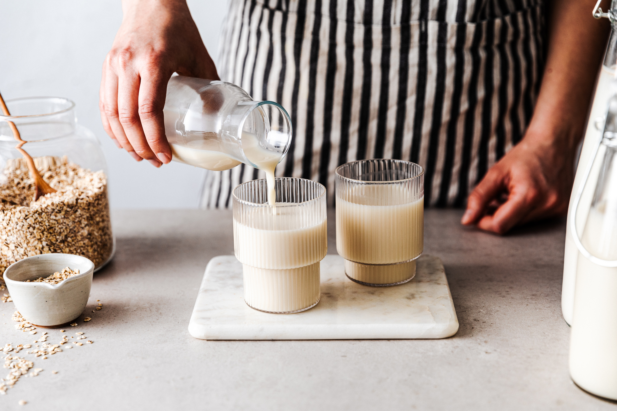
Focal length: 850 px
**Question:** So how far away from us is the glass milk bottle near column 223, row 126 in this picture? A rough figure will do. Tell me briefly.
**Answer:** Depth: 26 in.

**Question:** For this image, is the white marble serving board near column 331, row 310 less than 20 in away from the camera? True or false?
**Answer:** false

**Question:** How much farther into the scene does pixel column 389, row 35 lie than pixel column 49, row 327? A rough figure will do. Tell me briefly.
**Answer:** Roughly 9 in farther from the camera.

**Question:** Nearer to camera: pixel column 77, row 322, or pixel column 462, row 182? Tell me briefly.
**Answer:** Pixel column 77, row 322 is closest.

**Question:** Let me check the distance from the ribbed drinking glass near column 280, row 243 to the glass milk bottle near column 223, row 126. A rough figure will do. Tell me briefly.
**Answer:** Best guess: 4 in.

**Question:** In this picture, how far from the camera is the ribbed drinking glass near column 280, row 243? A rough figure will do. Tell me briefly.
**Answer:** The depth is 26 in.

